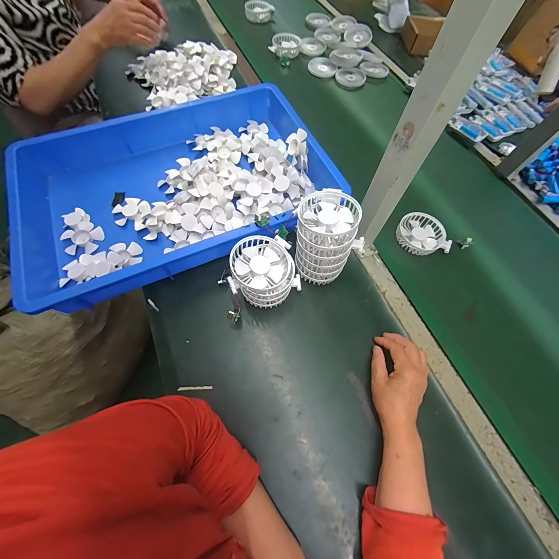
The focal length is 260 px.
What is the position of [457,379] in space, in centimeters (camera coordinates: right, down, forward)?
(28.6, 16.0, 41.3)

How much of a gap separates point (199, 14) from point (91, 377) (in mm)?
1234

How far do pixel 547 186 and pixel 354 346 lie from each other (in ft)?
1.866

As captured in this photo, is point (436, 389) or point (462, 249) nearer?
point (436, 389)

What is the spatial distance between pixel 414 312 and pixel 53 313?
919 mm

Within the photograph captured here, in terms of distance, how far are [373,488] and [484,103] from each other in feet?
2.988

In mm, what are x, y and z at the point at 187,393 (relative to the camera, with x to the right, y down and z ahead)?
(-142, 176, 399)

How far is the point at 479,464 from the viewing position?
0.358m

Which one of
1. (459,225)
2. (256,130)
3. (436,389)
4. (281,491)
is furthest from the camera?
(256,130)

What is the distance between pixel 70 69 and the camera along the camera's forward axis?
0.600 meters

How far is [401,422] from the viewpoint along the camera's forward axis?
1.137 ft

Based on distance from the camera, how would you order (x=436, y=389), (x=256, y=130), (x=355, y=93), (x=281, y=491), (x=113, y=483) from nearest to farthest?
(x=113, y=483) < (x=281, y=491) < (x=436, y=389) < (x=256, y=130) < (x=355, y=93)

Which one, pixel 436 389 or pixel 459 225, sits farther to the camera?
pixel 459 225

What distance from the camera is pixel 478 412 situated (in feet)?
1.295

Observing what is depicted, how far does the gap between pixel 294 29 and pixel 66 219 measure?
3.063 feet

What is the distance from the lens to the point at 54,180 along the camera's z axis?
530mm

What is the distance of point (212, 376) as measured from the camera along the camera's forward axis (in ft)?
1.353

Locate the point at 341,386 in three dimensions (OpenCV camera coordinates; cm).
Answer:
(9.9, 17.2, 41.3)

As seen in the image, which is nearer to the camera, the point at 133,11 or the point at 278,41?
the point at 133,11

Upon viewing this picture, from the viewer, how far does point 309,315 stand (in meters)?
0.457

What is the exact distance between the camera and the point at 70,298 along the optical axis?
1.256 ft

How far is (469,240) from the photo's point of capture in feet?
1.704

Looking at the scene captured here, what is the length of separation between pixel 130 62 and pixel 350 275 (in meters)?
0.803
